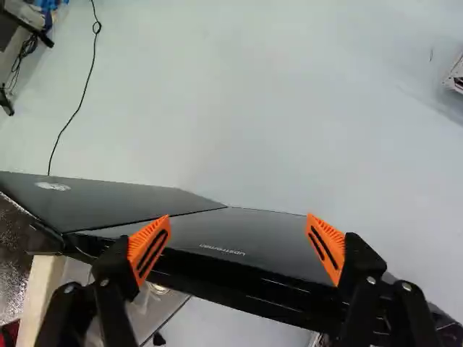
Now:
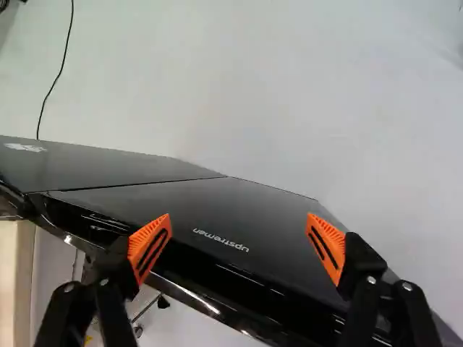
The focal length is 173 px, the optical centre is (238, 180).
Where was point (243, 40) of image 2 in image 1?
[242, 88]
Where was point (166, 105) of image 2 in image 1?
[173, 141]
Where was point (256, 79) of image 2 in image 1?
[253, 120]
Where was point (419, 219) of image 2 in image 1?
[414, 248]
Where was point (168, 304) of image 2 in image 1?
[164, 341]
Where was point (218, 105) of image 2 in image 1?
[220, 142]
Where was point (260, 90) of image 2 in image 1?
[257, 129]
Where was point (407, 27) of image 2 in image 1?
[383, 75]
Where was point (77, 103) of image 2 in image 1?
[91, 137]
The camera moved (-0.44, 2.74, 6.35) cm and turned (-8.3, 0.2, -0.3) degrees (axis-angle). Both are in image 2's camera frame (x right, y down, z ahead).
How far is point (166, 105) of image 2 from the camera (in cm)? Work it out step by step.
In image 1: (173, 141)
Lens distortion: small
Without the rotation = (173, 141) rotated by (8.3, -0.2, 0.3) degrees = (170, 113)
Parallax in y = 113 - 105 = 8 px, too small to triangulate
Estimated depth ~ 108.4 cm
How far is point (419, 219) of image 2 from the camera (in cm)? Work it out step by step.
In image 1: (414, 248)
Lens distortion: too large to triangulate
Estimated depth ~ 75.7 cm
